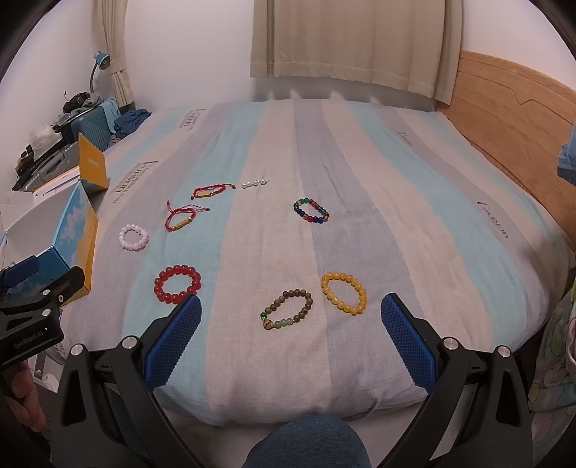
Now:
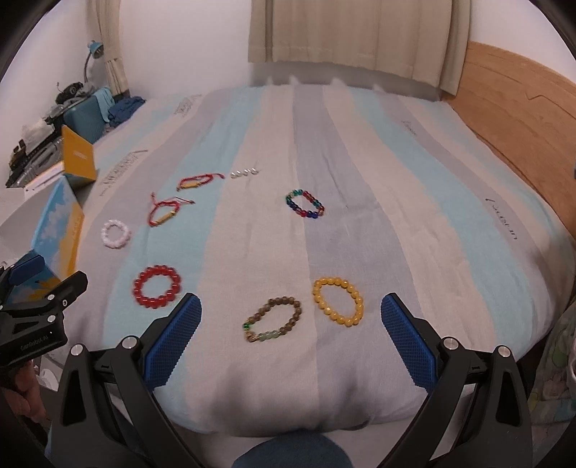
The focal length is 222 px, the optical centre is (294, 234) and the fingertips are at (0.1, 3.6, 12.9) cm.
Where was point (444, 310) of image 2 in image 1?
[443, 306]
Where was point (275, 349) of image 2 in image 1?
[289, 335]
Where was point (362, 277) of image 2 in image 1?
[363, 273]
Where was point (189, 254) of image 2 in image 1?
[207, 255]
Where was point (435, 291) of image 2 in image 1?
[432, 286]
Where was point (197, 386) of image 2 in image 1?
[217, 373]
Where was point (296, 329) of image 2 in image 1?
[308, 317]
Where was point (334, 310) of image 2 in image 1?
[341, 300]
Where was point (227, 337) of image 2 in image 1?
[245, 326]
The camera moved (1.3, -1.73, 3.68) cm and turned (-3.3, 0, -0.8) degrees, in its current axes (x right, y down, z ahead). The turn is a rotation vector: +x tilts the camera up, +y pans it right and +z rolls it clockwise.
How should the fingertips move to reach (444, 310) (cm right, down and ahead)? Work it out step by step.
Match in image 1: (443, 306)
Lens distortion: too large to triangulate
Estimated depth ≈ 24.2 cm
Right of the camera ≈ 20.8 cm
Down from the camera ≈ 10.5 cm
Offset = (right, down, depth) - fingertips = (20.8, 10.5, 24.2) - (0.1, 3.6, 12.9) = (20.7, 6.9, 11.3) cm
Would closing now pinch that exact spot? no
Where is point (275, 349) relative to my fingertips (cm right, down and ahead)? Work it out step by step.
Match in image 1: (289, 335)
Lens distortion: too large to triangulate
Estimated depth ≈ 21.5 cm
Right of the camera ≈ -2.1 cm
Down from the camera ≈ 12.4 cm
Offset = (right, down, depth) - fingertips = (-2.1, 12.4, 21.5) - (0.1, 3.6, 12.9) = (-2.2, 8.8, 8.6) cm
Would closing now pinch that exact spot? no
